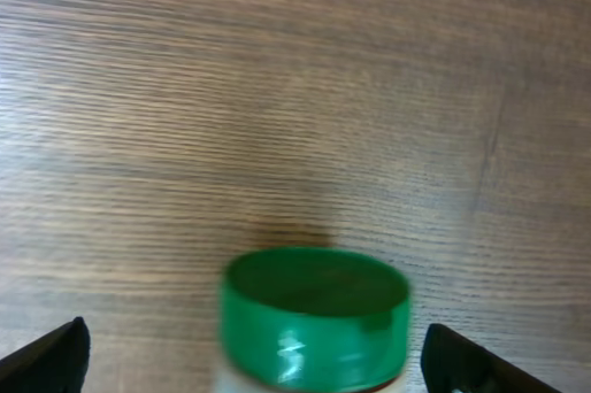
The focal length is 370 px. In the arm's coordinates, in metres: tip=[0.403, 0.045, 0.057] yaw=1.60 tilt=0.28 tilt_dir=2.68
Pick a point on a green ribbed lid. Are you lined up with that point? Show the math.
Green ribbed lid: pixel (316, 299)
Spot straight below the gripper: (243, 295)
Gap right in the picture ≈ 0.024 m
Gap up in the picture ≈ -0.002 m
Picture right, in the arm's axes = (cos(yaw), sin(yaw)) = (cos(1.60), sin(1.60)) = (-0.029, 1.000)
Picture up, in the arm's axes = (-sin(yaw), cos(yaw)) = (-1.000, -0.029)
Move = gap right * picture right + gap up * picture up = 0.024 * (-0.029, 1.000) + (-0.002) * (-1.000, -0.029) = (0.001, 0.024) m
Target = tip + move = (0.403, 0.045) + (0.001, 0.024) = (0.404, 0.069) m
Distance to move = sqrt(0.001^2 + 0.024^2) = 0.024 m
Lined up (within 0.02 m)? 0.024 >= 0.02, so no
